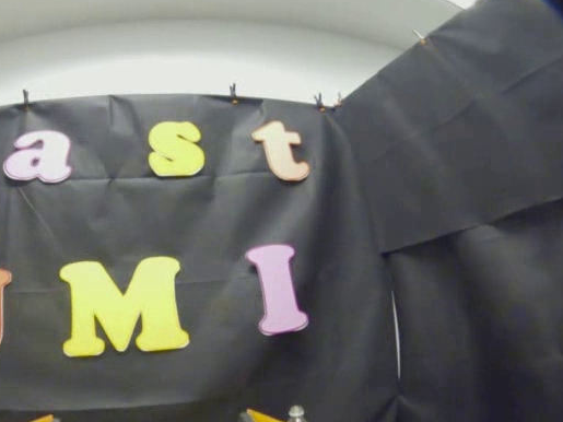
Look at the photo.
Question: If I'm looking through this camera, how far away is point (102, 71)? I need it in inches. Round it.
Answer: 42 in.

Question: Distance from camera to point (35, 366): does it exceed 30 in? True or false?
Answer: False.

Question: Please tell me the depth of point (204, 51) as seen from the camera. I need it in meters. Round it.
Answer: 1.27 m.

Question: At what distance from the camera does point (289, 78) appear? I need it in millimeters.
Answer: 1315 mm.

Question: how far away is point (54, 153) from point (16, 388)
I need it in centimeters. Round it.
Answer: 61 cm.

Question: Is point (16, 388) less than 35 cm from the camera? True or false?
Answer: False.

